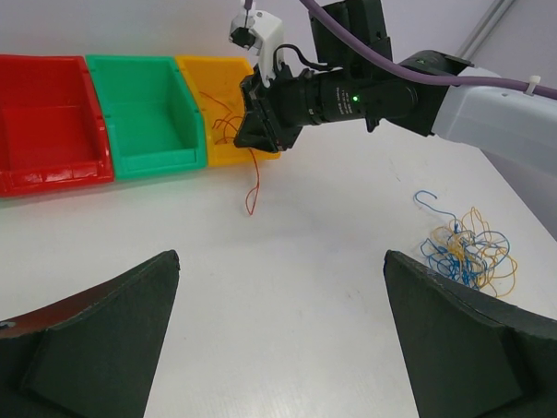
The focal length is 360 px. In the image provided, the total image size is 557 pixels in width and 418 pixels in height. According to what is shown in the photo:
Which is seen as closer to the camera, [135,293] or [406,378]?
[135,293]

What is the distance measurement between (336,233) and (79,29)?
1.601 ft

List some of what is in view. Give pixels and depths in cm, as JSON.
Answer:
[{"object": "white table", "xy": [291, 359], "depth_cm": 40.9}]

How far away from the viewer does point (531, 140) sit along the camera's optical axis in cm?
29.1

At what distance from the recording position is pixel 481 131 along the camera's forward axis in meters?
0.311

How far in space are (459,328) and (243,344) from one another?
1.156 ft

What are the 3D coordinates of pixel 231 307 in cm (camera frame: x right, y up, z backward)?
(-5.5, -11.6, -42.5)

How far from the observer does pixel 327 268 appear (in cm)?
49.9

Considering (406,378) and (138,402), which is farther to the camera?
(406,378)

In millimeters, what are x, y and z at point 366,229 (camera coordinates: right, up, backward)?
(138, -32, -564)

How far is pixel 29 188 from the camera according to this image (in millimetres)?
409

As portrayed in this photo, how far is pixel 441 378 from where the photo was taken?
95 mm

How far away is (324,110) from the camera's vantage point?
39.8cm

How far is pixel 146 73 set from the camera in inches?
21.34

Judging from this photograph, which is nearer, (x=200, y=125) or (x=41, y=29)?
(x=200, y=125)

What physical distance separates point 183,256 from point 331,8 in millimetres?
317

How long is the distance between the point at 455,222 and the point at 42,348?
2.199 ft

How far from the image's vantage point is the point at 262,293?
1.467 feet
